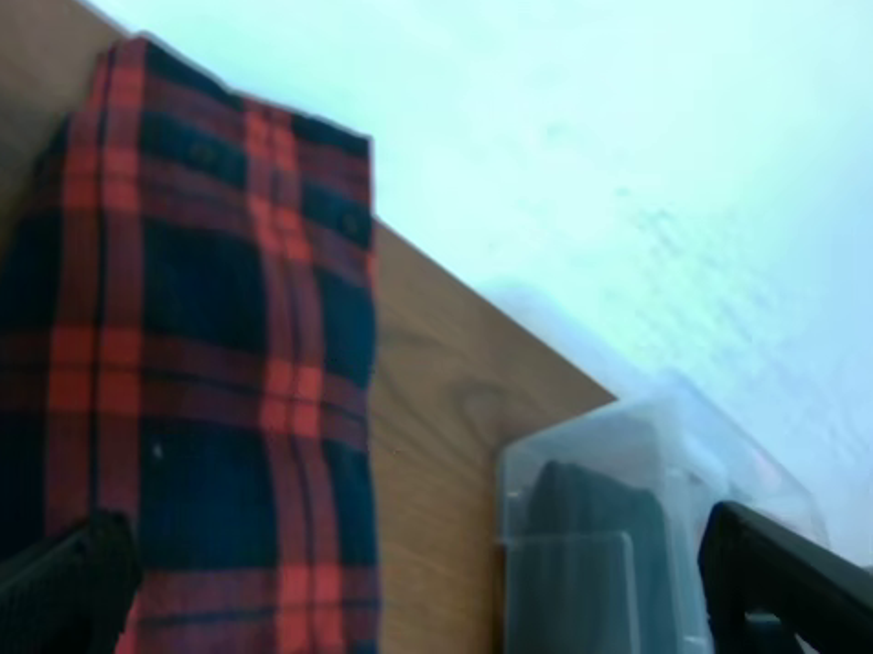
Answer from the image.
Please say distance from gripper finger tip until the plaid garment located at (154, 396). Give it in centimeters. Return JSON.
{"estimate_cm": 13.5}
